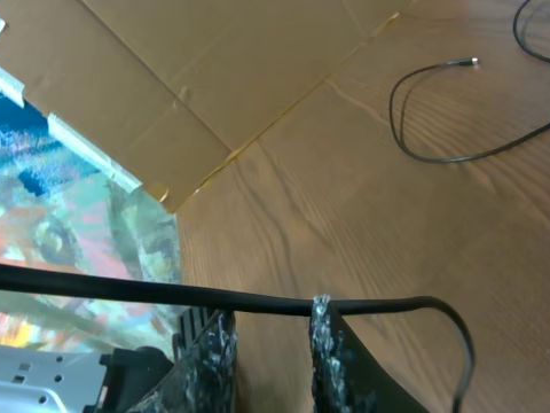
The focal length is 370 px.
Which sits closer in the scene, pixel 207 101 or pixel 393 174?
pixel 393 174

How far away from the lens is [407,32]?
2.388 feet

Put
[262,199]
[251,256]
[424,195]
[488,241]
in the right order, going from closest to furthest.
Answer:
[488,241] < [424,195] < [251,256] < [262,199]

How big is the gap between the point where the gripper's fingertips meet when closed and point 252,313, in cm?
44.2

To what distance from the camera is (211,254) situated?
26.82 inches

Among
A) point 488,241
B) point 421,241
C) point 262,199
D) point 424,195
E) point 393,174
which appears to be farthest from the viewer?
point 262,199

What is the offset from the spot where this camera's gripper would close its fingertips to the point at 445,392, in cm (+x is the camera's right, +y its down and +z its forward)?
(14.8, 12.5, 22.5)

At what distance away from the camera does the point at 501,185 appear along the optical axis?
1.329ft

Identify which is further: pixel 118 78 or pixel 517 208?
pixel 118 78

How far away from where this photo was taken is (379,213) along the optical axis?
1.599ft

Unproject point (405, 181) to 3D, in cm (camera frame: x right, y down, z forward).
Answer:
(17.1, -3.2, 49.4)

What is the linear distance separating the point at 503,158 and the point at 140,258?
0.832 m

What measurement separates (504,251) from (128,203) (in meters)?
0.765

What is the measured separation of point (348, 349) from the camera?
0.224 feet

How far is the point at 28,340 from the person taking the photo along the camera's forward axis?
100.0cm

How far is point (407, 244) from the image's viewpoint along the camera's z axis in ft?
1.421

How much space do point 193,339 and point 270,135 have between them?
0.463m

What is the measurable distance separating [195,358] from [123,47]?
2.525 ft

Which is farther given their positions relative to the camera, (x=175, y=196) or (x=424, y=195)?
(x=175, y=196)

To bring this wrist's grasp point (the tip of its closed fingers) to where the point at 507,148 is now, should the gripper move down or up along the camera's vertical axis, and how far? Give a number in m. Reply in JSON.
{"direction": "up", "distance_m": 0.100}

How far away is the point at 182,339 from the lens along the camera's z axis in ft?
1.795

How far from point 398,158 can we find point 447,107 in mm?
101

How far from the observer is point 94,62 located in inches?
27.64

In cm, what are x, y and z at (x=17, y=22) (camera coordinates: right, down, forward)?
(-45.8, -32.7, 63.9)

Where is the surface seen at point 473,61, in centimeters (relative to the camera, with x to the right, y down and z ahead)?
(29.3, -21.4, 55.2)

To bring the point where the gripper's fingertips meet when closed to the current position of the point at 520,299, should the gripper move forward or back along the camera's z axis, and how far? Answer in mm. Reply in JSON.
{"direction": "forward", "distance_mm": 232}

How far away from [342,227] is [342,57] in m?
0.464
